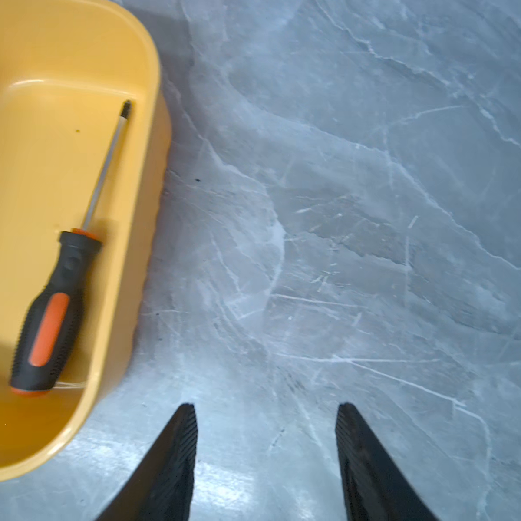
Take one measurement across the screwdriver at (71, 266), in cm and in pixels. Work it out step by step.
Real size ~ 19.9 cm
Opposite edges: (26, 395), (130, 102)
Size in pixels = sqrt((130 - 26)**2 + (395 - 102)**2) = 311 px
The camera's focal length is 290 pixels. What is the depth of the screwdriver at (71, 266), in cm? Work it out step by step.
Depth = focal length * real size / size in pixels = 290 * 19.9 / 311 = 18.6 cm
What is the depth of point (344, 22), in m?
0.253
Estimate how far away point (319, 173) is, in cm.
23.0
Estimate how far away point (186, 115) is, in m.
0.234
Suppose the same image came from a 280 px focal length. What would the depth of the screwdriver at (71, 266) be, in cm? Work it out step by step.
Depth = focal length * real size / size in pixels = 280 * 19.9 / 311 = 17.9 cm
